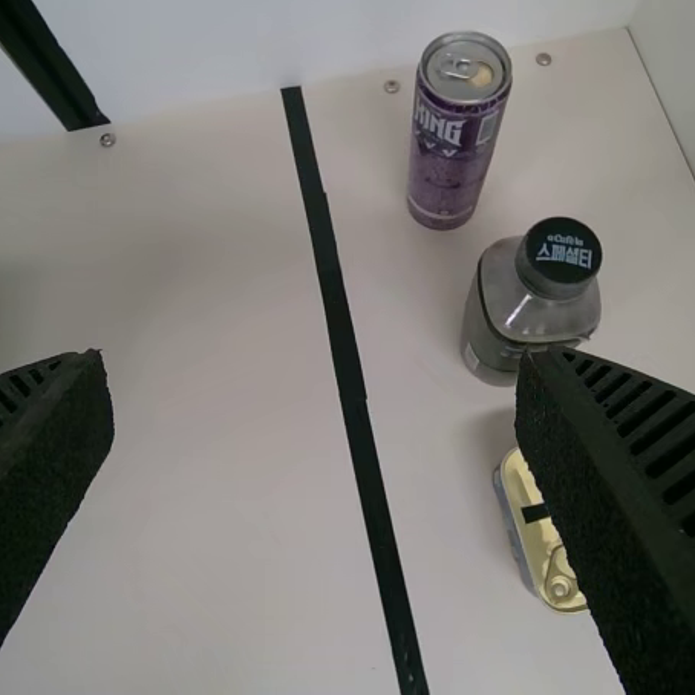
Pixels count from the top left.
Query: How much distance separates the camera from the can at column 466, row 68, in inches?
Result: 13.9 in
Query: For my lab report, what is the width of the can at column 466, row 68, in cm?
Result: 5.3 cm
